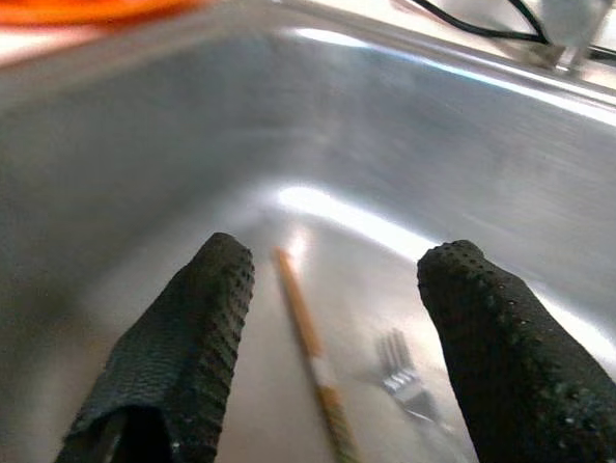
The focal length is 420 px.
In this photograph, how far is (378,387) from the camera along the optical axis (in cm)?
29.3

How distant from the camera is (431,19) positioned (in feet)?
1.151

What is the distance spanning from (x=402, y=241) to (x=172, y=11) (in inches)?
10.25

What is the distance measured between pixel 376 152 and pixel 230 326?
30.2cm

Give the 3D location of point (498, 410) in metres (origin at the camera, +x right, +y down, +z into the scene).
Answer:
(0.031, 0.029, 0.066)

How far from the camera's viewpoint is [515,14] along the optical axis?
1.087 feet

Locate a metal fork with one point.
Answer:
(399, 363)

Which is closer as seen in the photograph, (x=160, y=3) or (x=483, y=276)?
(x=483, y=276)

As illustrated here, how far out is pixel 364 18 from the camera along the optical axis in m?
0.329

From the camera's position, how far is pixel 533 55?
1.007 ft

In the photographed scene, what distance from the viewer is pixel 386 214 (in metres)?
0.381

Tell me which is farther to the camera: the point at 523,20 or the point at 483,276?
the point at 523,20

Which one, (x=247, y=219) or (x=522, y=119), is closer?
(x=522, y=119)

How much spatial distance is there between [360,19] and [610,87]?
0.618 feet

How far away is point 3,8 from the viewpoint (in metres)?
0.262

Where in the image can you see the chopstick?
(307, 339)

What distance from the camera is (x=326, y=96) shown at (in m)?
0.341

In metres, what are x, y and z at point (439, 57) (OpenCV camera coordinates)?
(0.098, -0.130, 0.303)

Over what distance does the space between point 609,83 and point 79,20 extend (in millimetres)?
356
